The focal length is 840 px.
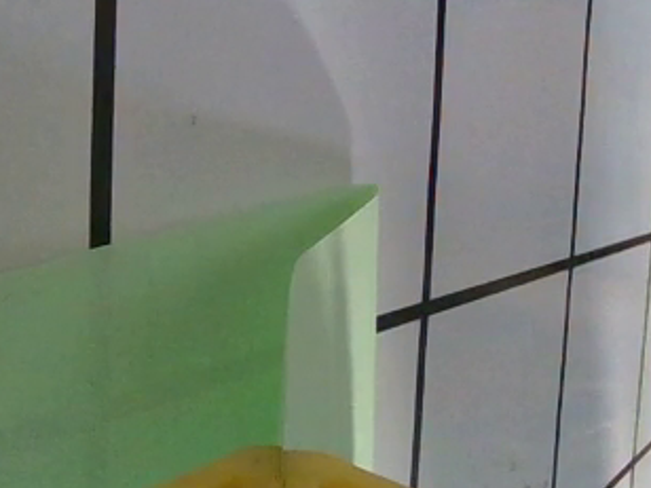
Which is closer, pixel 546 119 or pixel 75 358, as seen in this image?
pixel 75 358

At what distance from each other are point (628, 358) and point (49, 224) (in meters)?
0.296

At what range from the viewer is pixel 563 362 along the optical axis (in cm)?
29.0

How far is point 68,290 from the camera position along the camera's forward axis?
0.116 metres

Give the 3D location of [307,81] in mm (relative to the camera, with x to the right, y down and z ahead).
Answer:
(-3, -31, 155)

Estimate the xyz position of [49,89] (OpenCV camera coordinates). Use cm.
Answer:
(-3.7, -2.1, 10.9)

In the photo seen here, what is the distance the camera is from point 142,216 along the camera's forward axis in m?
0.126

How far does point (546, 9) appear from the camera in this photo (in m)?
0.243

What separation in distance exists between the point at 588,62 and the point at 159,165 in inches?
7.63

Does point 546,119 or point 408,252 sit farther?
point 546,119

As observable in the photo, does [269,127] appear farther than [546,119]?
No

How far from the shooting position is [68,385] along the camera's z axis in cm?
11.9

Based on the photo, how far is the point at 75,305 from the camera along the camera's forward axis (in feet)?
0.386

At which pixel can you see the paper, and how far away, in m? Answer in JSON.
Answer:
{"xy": [138, 353], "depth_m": 0.129}

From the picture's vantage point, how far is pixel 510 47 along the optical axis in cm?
22.7

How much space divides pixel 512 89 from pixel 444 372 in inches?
3.10

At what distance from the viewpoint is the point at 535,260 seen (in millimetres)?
260

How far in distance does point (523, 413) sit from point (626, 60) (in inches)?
5.40
